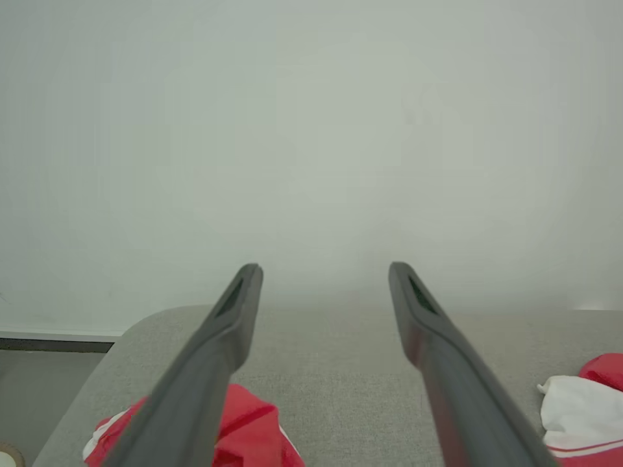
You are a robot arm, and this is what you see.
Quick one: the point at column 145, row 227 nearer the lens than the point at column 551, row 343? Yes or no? No
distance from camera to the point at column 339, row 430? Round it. Approximately 0.27 meters
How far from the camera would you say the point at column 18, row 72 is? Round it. Approximately 0.50 meters
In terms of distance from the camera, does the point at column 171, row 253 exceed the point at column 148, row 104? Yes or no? Yes
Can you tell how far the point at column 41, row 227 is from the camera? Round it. Approximately 0.62 meters
